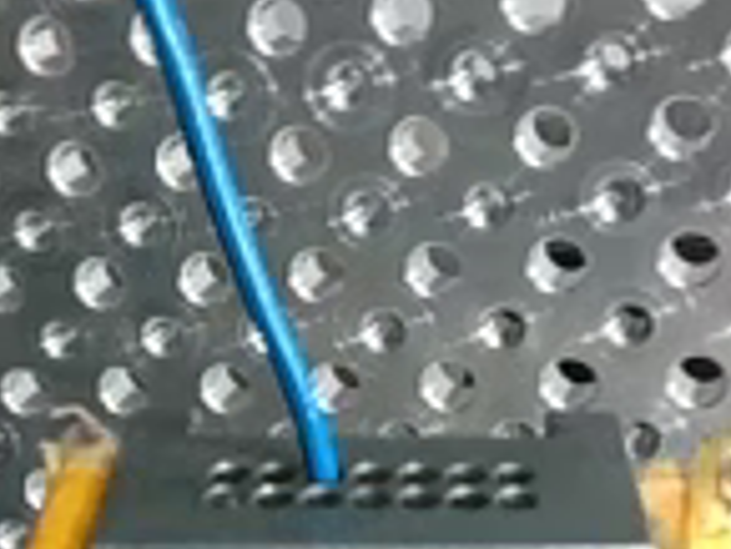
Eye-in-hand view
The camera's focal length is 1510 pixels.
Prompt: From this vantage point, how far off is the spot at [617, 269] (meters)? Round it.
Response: 0.23 m

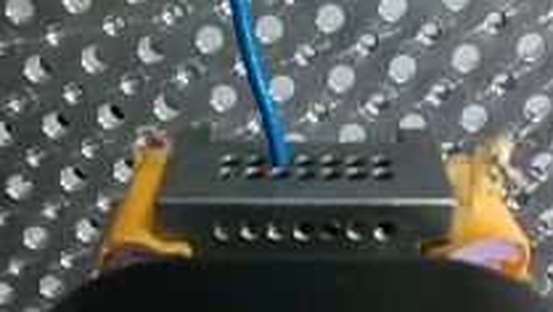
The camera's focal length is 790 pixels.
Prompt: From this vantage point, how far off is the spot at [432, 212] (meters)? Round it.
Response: 0.12 m

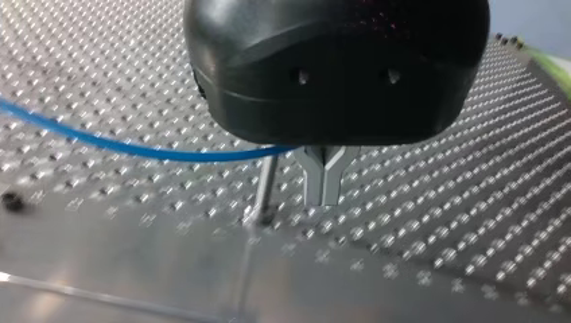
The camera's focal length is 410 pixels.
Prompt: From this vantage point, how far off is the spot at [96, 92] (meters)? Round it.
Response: 0.32 m

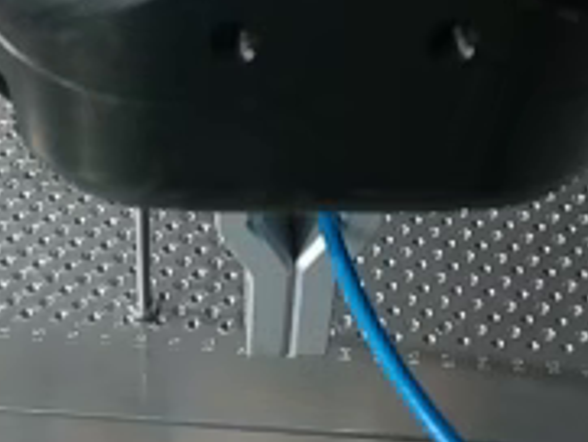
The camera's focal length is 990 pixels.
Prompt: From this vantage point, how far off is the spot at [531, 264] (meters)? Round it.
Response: 0.64 m

